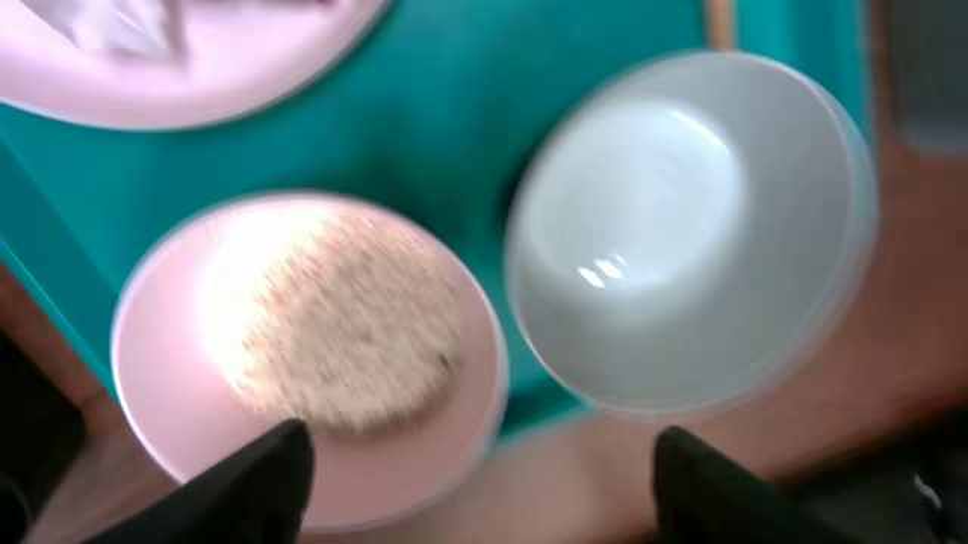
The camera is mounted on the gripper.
How far must the arm move sideways so the gripper is aligned with the small round pale pink plate at pixel (387, 473) in metres? Positive means right.
Answer:
-0.036
State the gripper-frame displacement from the fingertips to the teal plastic serving tray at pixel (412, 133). Measure in metres. Use signs: + is right and up and forward.
Answer:
-0.026, +0.039, +0.111
Along the gripper's own up/down axis, how far is the small round pale pink plate at pixel (387, 473) from the gripper's pointing line in metres? Use signs: + is up.
Answer:
-0.077
